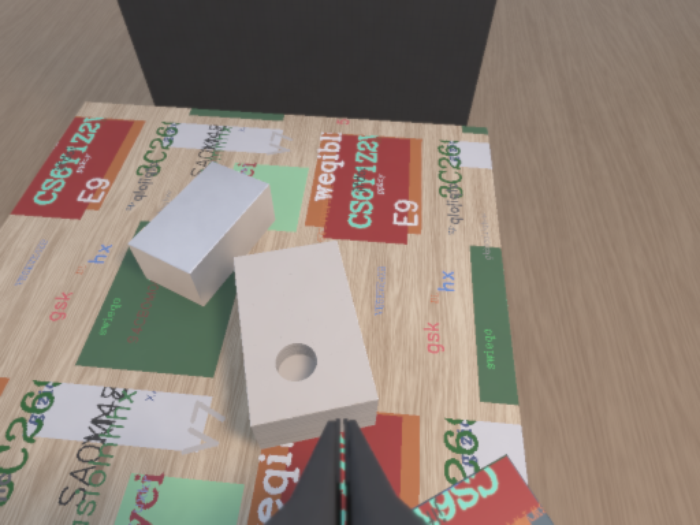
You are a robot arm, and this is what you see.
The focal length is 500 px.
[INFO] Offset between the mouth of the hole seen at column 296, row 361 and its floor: 19 mm
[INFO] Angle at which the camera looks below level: 53 deg
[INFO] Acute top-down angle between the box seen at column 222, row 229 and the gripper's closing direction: 60 deg
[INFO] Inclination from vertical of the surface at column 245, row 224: 0 deg
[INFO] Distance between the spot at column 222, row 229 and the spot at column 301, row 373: 153 mm
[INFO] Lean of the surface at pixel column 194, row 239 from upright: 90 deg
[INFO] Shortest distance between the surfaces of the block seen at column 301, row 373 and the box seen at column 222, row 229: 22 mm
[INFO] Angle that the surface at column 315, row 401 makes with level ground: 0 deg
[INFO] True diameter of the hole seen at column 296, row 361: 31 mm
